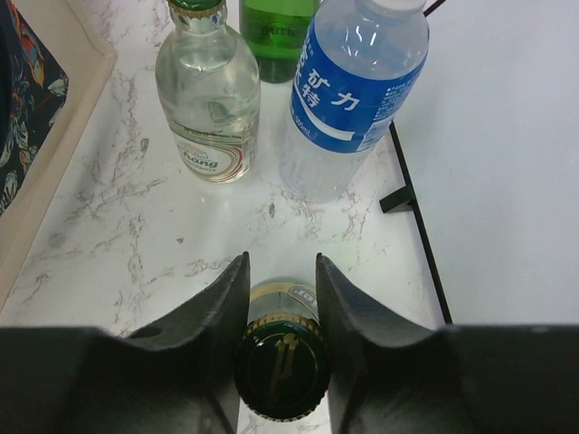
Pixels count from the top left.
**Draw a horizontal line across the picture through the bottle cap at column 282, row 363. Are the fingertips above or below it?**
above

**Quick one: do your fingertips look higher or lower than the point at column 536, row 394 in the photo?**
higher

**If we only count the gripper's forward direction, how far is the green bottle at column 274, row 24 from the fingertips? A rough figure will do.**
22 cm

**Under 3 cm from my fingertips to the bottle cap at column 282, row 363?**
no

